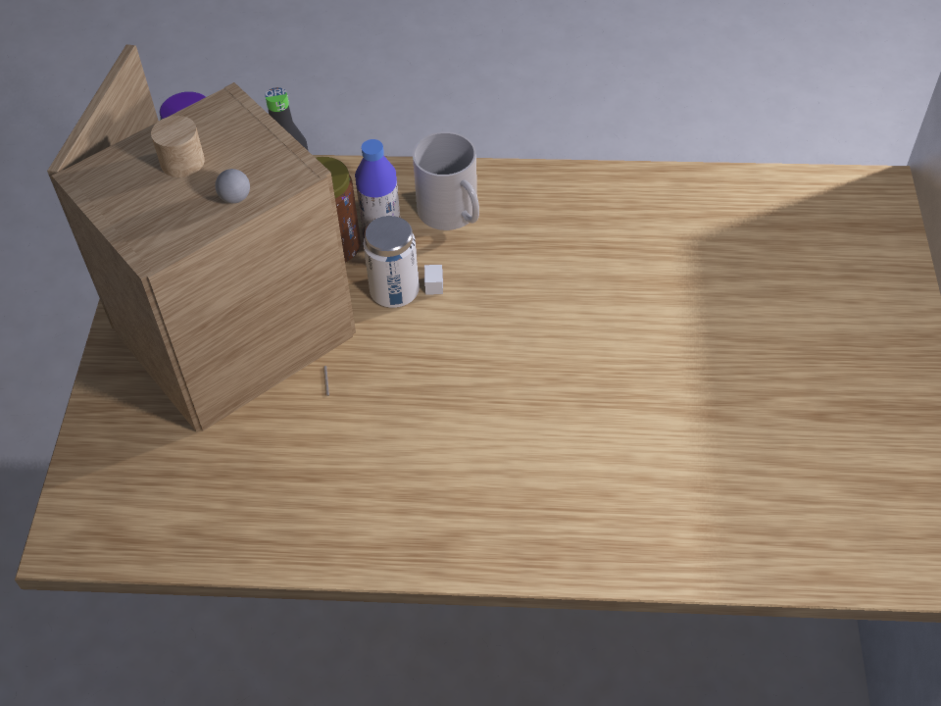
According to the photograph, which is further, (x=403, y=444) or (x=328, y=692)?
(x=328, y=692)

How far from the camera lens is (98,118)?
1.537 m

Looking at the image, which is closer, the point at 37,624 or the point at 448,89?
the point at 37,624

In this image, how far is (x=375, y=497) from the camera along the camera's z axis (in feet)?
5.040

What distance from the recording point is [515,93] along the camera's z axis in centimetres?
293.4

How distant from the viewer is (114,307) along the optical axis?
1.600 meters

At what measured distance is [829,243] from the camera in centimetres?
177.8

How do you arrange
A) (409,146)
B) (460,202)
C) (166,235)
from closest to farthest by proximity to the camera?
(166,235) < (460,202) < (409,146)

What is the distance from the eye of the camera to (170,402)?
1.632 metres

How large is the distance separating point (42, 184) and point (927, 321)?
1976 mm

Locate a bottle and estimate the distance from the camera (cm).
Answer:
(375, 184), 169.5 cm

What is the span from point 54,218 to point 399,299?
1329mm

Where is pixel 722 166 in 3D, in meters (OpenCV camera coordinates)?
(0.389, -0.288, 1.879)

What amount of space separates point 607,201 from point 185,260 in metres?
0.712

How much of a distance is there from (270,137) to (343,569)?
533 mm

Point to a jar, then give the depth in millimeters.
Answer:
(391, 261), 1638 millimeters

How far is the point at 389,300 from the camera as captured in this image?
1703 mm

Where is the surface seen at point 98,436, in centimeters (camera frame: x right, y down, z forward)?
(-48.9, 11.0, 160.1)

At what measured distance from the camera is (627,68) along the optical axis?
2.981 m
